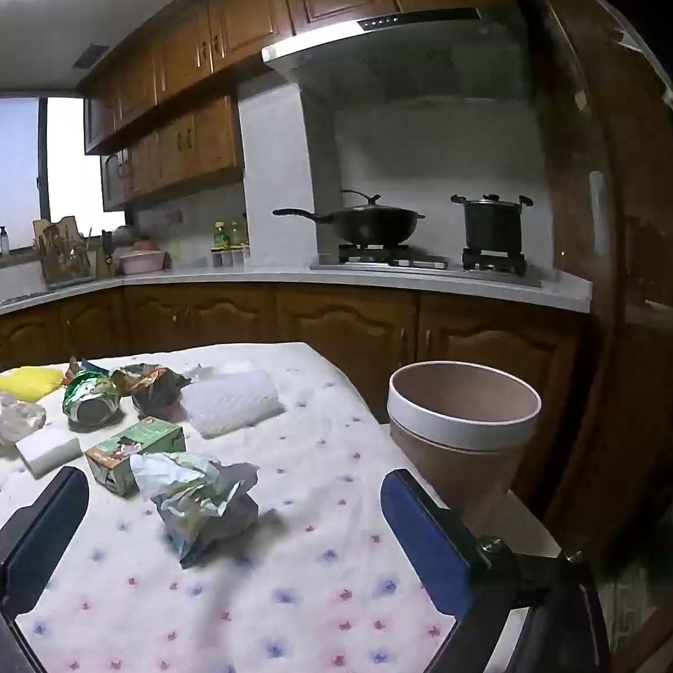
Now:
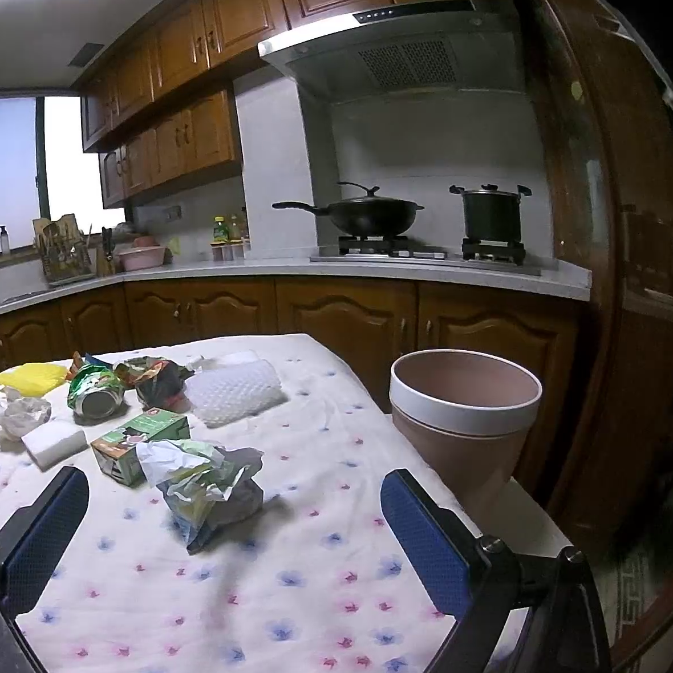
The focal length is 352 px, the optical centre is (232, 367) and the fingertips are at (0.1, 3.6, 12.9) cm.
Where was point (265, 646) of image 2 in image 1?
[258, 663]
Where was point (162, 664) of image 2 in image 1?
out of view
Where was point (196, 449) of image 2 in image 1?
[191, 463]
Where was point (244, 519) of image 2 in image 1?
[239, 534]
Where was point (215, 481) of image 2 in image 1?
[210, 496]
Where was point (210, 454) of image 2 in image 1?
[204, 468]
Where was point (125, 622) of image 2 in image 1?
[117, 636]
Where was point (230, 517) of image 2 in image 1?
[225, 532]
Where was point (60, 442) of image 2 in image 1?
[54, 450]
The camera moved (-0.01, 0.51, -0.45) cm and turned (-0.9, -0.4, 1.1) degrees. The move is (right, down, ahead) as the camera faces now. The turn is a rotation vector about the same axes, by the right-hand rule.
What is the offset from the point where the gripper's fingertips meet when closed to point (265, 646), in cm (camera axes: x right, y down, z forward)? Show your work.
Match in image 1: (258, 663)
Lens distortion: too large to triangulate
Depth: about 13.5 cm
Right of the camera: about 1.7 cm
Down from the camera: about 14.0 cm
From the fingertips = (right, down, depth) - fingertips = (1.7, 14.0, 13.5) - (0.1, 3.6, 12.9) = (1.6, 10.4, 0.6) cm
If I closed now, would that point be between the fingertips? no
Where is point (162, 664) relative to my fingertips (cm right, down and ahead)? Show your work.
Match in image 1: out of view, so can't triangulate
Depth: about 12.6 cm
Right of the camera: about -3.5 cm
Down from the camera: about 14.9 cm
From the fingertips = (right, down, depth) - fingertips = (-3.5, 14.9, 12.6) - (0.1, 3.6, 12.9) = (-3.6, 11.3, -0.3) cm
If I closed now, would that point be between the fingertips? no
